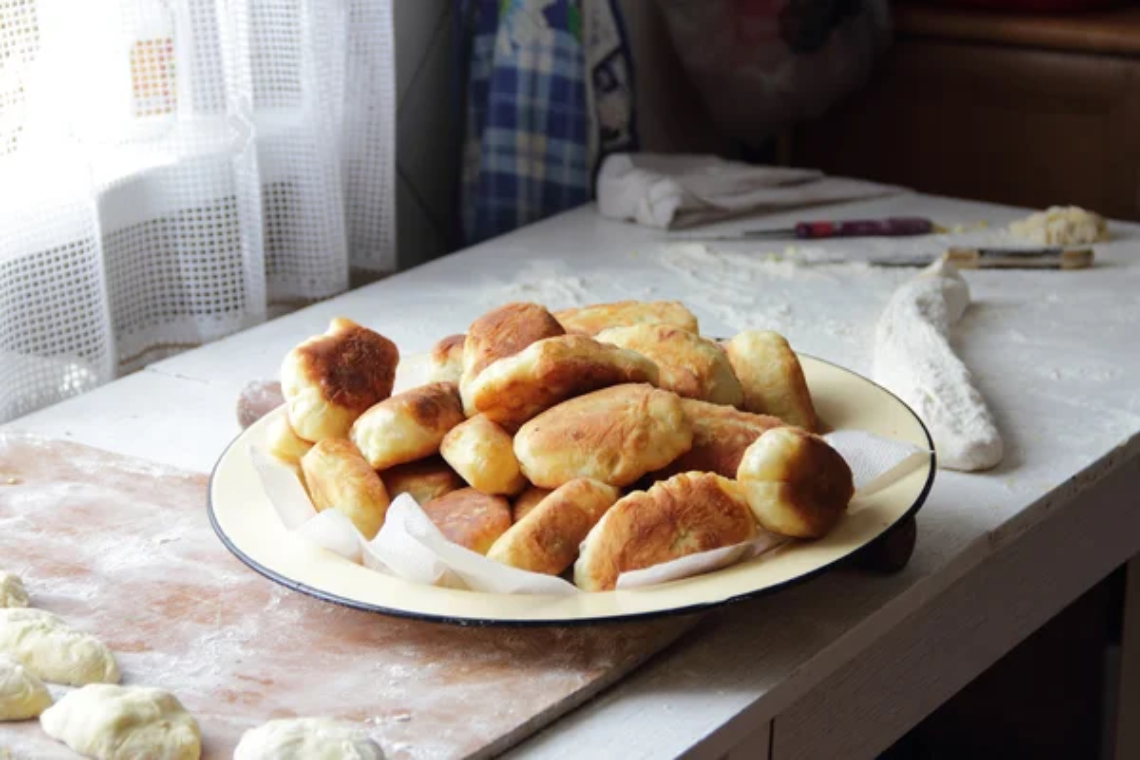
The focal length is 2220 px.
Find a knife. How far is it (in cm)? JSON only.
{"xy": [835, 230], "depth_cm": 191.3}
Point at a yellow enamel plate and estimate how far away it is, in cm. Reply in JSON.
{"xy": [683, 595], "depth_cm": 111.9}
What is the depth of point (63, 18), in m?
1.534
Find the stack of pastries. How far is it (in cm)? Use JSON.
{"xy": [565, 437], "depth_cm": 116.0}
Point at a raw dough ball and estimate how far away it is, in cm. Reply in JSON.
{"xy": [1063, 227], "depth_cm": 187.5}
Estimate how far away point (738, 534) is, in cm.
114.5
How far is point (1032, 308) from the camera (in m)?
1.690
